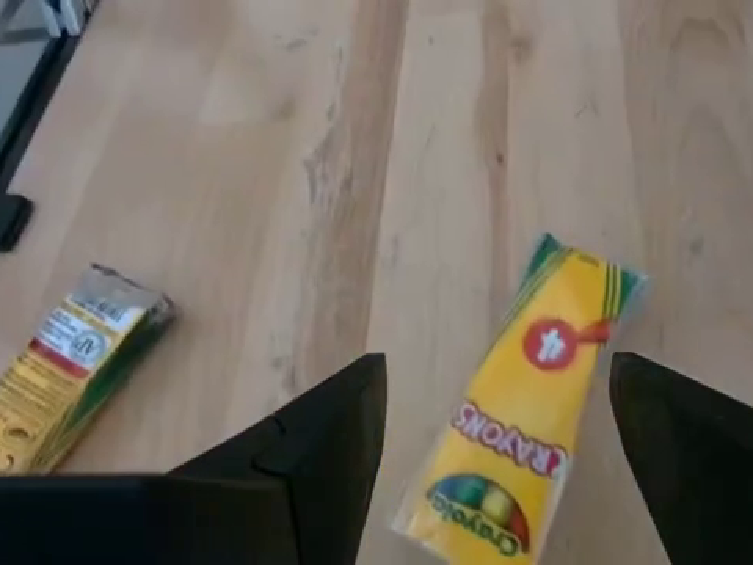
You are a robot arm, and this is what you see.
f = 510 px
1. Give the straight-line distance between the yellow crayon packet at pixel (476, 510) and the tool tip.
approx 0.033 meters
